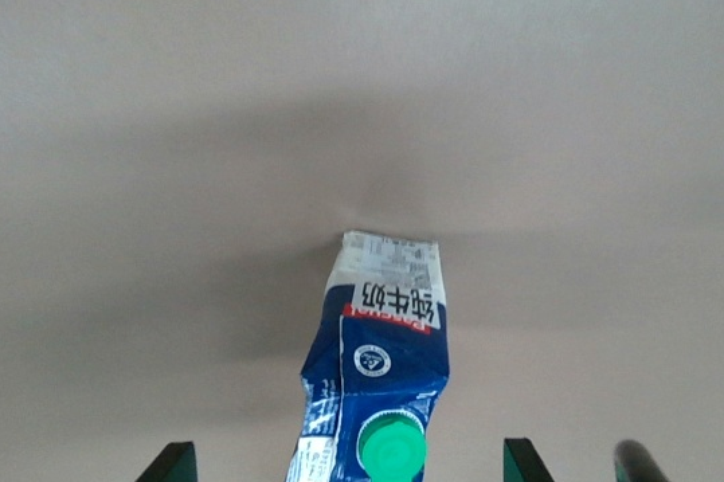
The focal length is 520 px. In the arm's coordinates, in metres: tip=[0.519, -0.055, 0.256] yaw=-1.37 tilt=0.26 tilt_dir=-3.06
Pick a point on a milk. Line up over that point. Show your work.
Milk: pixel (375, 364)
Spot straight below the gripper: (377, 213)
Error right in the picture: about 0.004 m
Error up in the picture: about -0.018 m
Picture right, in the arm's axes = (cos(yaw), sin(yaw)) = (cos(-1.37), sin(-1.37)) = (0.199, -0.980)
Picture up, in the arm's axes = (-sin(yaw), cos(yaw)) = (0.980, 0.199)
Move = error right * picture right + error up * picture up = 0.004 * (0.199, -0.980) + (-0.018) * (0.980, 0.199) = (-0.017, -0.008) m
Goal = tip + move = (0.519, -0.055) + (-0.017, -0.008) = (0.502, -0.063) m
Length of the move = sqrt((-0.017)^2 + (-0.008)^2) = 0.019 m
Lined up before moving (within 0.02 m)? 0.019 < 0.02, so yes
